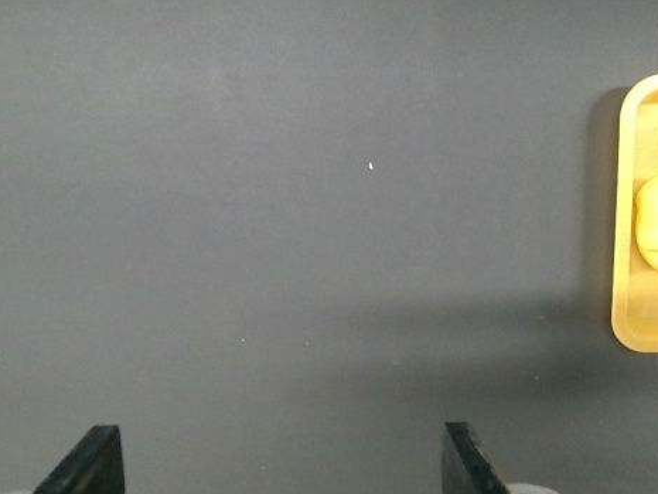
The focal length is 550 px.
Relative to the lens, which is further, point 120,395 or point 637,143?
point 120,395

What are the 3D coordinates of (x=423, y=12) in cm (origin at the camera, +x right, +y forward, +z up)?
(8.9, 52.1, 22.2)

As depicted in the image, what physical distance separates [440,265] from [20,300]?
0.439 metres

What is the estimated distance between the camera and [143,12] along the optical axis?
523 millimetres

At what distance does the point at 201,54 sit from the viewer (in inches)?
20.80

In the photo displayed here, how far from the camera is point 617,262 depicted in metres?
0.529

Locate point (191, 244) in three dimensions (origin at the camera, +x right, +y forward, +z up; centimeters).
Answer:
(-14.0, 55.6, 0.3)

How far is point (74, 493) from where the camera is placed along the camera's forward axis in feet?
0.391

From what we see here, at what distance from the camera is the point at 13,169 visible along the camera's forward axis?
0.546 meters

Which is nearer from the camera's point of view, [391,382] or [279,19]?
[279,19]

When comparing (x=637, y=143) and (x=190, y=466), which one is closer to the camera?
(x=637, y=143)

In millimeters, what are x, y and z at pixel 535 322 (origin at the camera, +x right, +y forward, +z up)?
(212, 564, -77)

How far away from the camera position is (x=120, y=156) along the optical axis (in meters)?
0.543

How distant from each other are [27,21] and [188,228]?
0.252 meters

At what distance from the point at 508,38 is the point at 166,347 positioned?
460 mm

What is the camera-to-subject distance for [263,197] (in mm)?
548

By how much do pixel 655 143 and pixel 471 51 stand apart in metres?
0.200

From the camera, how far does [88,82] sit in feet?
1.748

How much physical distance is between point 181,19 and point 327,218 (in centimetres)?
23.8

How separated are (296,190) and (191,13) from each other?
7.72 inches

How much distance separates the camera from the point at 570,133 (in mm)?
537
